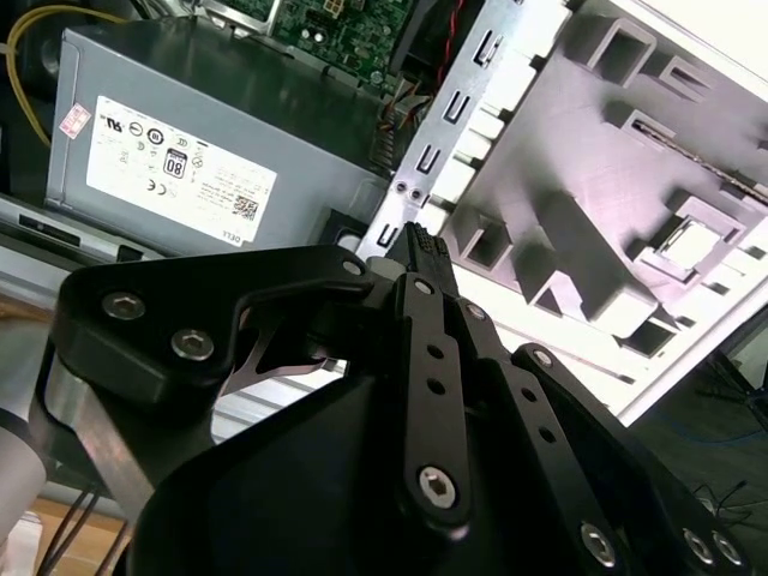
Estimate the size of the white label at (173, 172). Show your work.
Actual span ~ 7.7 cm
Edges: (93, 140), (264, 209)
Apparent span = sqrt((264 - 93)**2 + (209 - 140)**2) = 184 px
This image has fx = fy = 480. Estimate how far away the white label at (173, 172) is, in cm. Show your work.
Distance = focal length * actual span / apparent span = 480 * 7.7 / 184 = 20.1 cm
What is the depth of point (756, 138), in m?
0.337
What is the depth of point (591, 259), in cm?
28.8
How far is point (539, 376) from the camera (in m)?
0.112
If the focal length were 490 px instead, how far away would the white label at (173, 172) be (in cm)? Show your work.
Distance = focal length * actual span / apparent span = 490 * 7.7 / 184 = 20.5 cm
